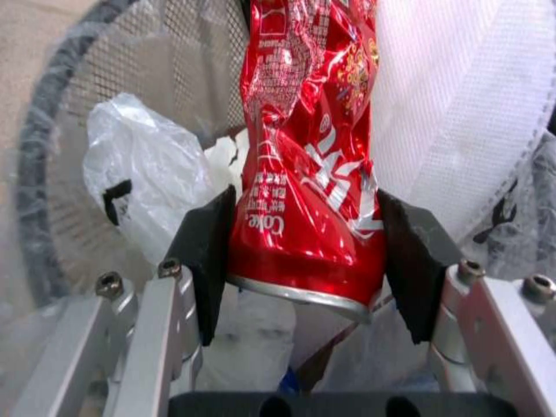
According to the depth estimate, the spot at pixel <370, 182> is 4.2 in from the camera.
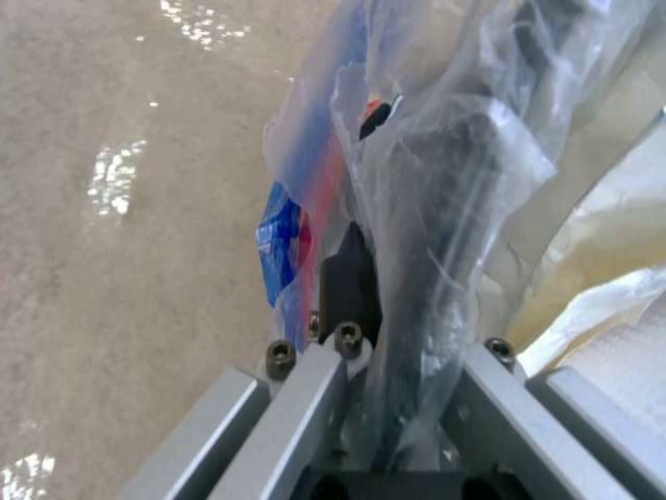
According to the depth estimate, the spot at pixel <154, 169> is 16.0 in from the camera.
